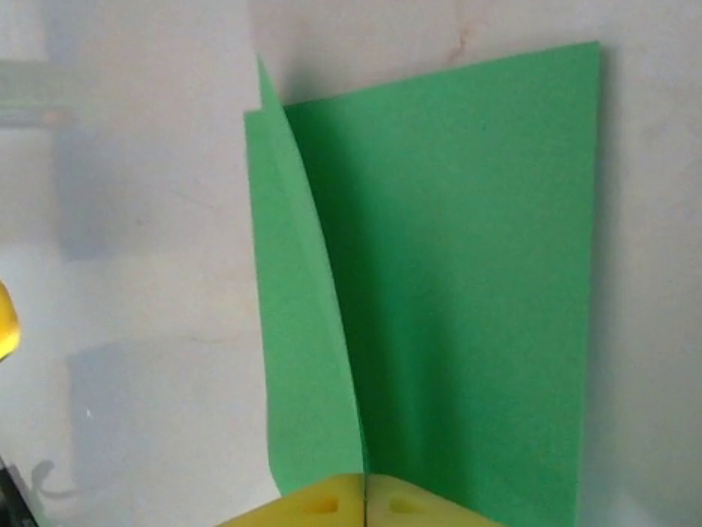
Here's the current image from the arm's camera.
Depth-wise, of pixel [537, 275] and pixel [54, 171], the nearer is pixel [537, 275].
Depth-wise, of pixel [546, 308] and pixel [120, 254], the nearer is pixel [546, 308].
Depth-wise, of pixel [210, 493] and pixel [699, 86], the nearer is pixel [699, 86].
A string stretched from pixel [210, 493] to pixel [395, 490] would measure 141 millimetres.
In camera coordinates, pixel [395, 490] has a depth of 82 millimetres.
